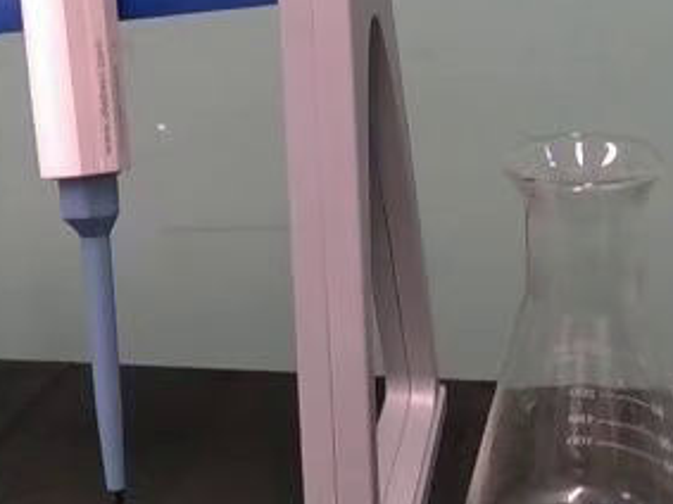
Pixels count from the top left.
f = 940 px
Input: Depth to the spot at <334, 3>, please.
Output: About 25.8 centimetres
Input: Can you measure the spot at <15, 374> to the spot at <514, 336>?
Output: About 31.2 centimetres
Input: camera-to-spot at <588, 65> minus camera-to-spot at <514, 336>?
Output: About 33.4 centimetres
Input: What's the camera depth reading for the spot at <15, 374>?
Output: About 50.6 centimetres
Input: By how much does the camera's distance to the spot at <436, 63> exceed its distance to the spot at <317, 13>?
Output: About 39.9 centimetres
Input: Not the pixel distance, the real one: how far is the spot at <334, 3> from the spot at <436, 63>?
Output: About 41.2 centimetres
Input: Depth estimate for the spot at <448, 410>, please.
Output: About 43.1 centimetres
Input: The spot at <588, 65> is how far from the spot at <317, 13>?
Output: About 41.7 centimetres
